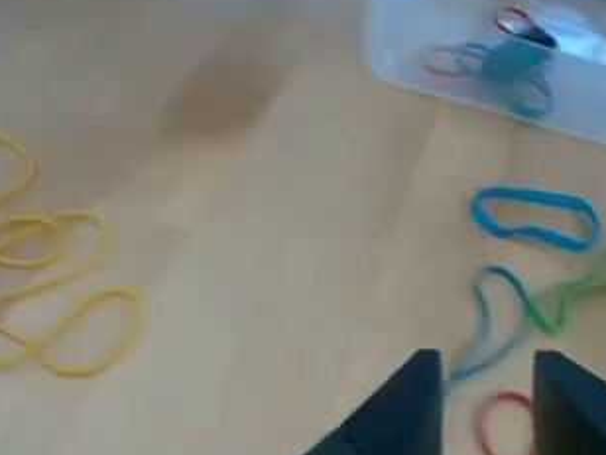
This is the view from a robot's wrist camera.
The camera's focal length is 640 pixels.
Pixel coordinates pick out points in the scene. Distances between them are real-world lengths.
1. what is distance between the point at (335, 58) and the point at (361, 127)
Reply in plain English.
A string stretched from the point at (335, 58) to the point at (361, 127) would measure 2.5 in.
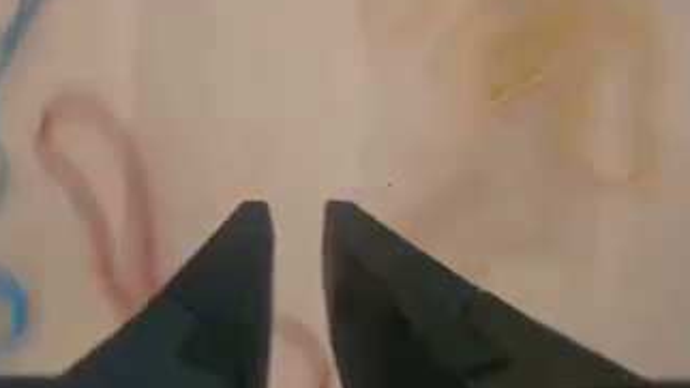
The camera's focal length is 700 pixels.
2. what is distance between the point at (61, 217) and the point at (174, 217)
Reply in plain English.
A string stretched from the point at (61, 217) to the point at (174, 217) would measure 1.6 in.
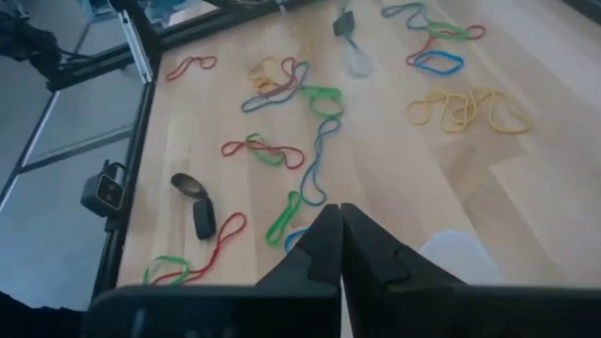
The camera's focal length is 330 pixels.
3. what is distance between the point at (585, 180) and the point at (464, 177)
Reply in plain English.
A string stretched from the point at (585, 180) to the point at (464, 177) would measure 4.4 in.
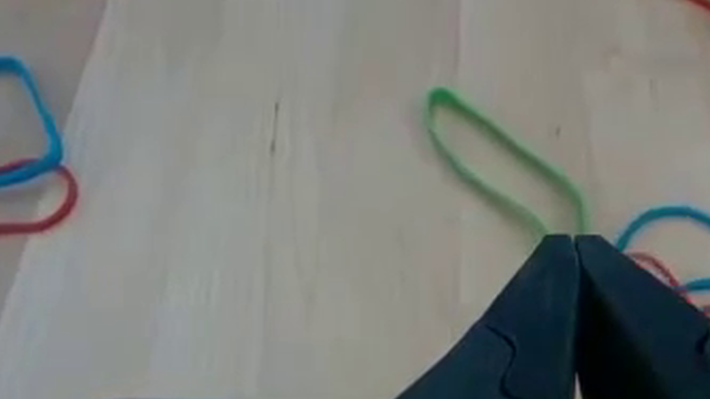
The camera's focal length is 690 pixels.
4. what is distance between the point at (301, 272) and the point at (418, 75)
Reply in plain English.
A string stretched from the point at (301, 272) to the point at (418, 75) would measure 3.4 in.
